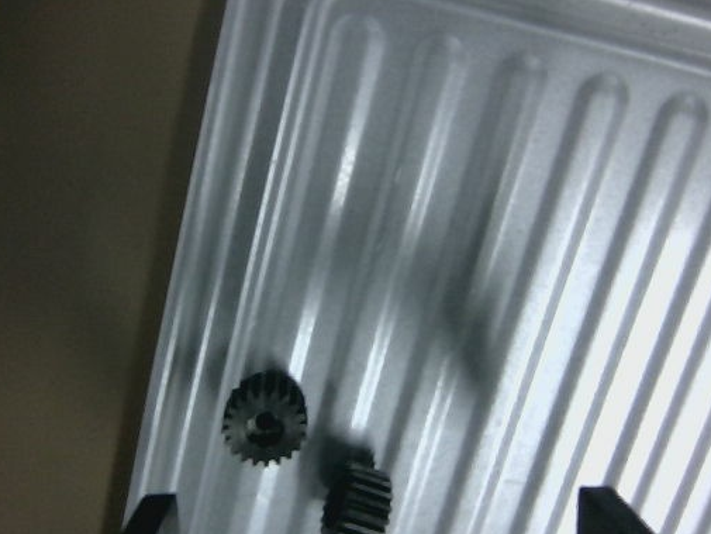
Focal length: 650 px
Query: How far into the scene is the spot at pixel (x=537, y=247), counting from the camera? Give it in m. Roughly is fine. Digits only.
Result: 0.16
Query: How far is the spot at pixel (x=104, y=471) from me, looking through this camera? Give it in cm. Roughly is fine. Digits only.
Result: 18
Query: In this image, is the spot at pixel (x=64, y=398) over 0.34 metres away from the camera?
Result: Nope
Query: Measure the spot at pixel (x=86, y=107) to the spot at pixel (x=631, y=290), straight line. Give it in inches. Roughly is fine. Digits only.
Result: 6
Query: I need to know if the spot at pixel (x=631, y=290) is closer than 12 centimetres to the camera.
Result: Nope
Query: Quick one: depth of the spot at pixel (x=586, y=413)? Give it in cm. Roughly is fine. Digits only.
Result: 17
